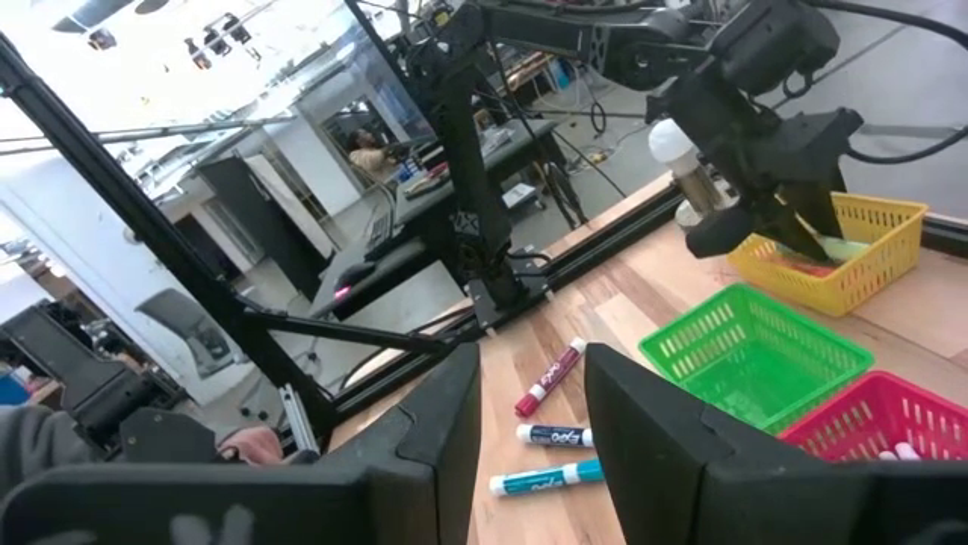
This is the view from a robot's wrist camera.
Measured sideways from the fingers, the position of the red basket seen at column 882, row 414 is 246 mm to the right.
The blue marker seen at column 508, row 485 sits 402 mm from the gripper's fingertips.
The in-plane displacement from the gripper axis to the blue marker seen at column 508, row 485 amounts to 11 mm to the right and 296 mm down.
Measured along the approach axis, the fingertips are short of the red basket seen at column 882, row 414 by 167 mm.
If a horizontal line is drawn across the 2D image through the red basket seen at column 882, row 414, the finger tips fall above it.
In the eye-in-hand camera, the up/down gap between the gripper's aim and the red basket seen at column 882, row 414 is 139 mm down.
